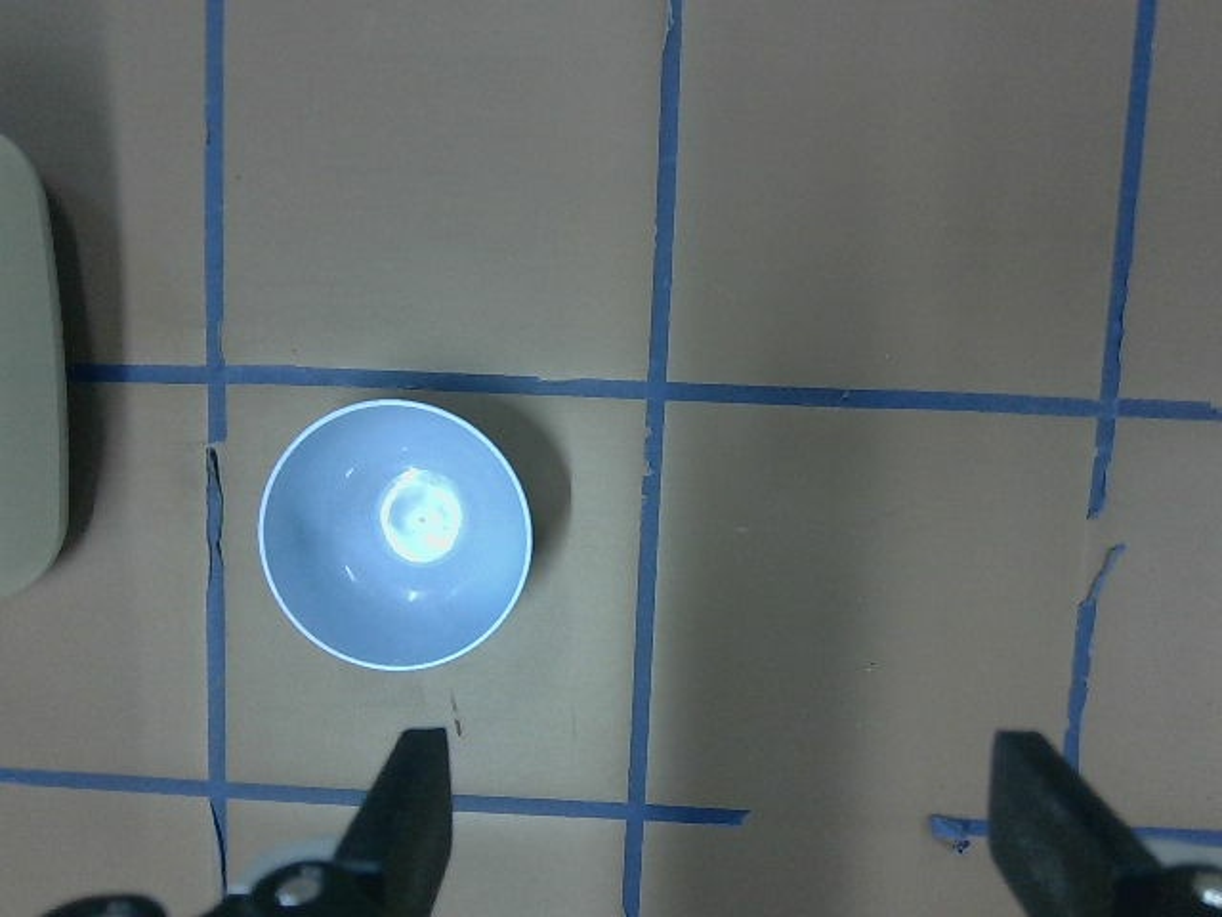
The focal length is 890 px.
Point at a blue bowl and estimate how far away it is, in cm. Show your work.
Location: (392, 514)
Edge pixels: (297, 437), (491, 632)
Apparent size = sqrt((491 - 297)**2 + (632 - 437)**2) = 275 px
Real size ~ 13.7 cm
Depth = focal length * real size / apparent size = 890 * 13.7 / 275 = 44.3 cm
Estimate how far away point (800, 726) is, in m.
0.498
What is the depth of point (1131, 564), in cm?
47.8
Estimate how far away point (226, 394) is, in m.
0.491
